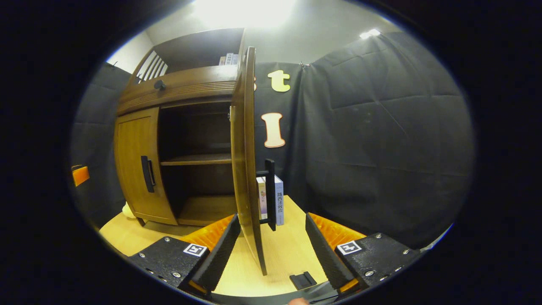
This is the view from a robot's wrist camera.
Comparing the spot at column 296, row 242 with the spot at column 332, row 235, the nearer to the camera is the spot at column 332, row 235.
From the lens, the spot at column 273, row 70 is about 1.151 metres away.
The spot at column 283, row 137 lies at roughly 1.219 metres from the camera.
